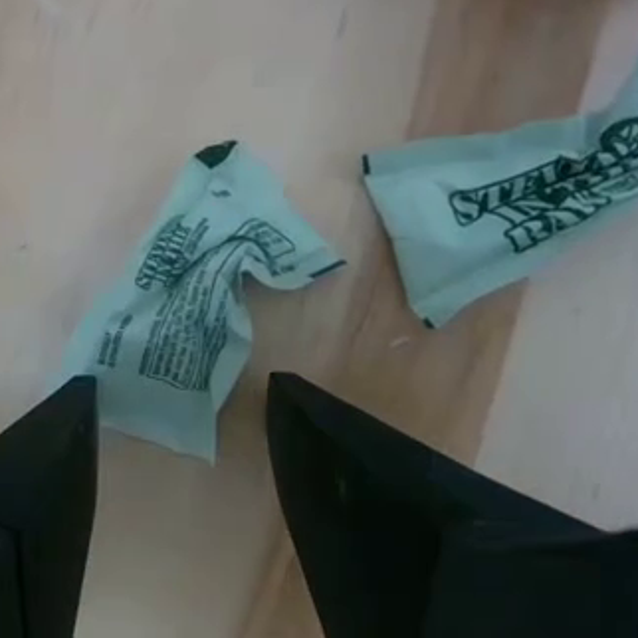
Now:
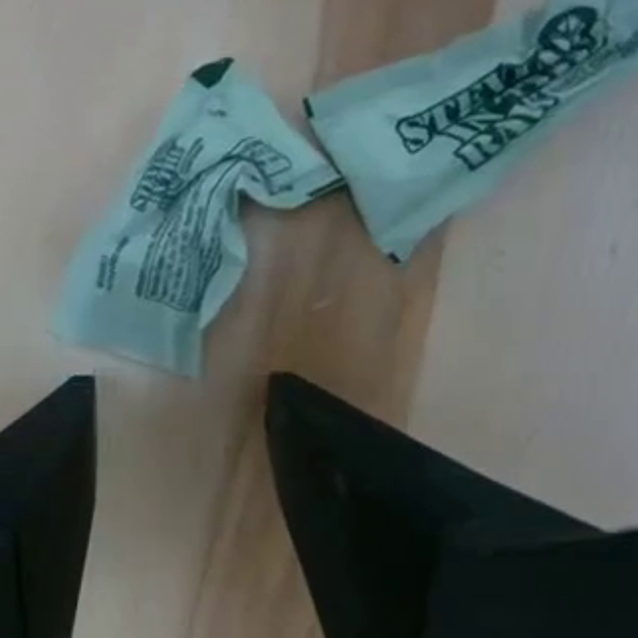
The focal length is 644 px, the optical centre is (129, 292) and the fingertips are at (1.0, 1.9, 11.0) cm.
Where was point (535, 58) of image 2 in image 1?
[594, 157]
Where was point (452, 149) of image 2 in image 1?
[502, 229]
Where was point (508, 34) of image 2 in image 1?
[573, 129]
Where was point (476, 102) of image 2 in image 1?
[528, 188]
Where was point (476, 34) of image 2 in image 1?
[544, 122]
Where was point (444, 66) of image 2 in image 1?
[508, 147]
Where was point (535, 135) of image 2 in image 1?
[589, 227]
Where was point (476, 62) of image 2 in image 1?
[538, 150]
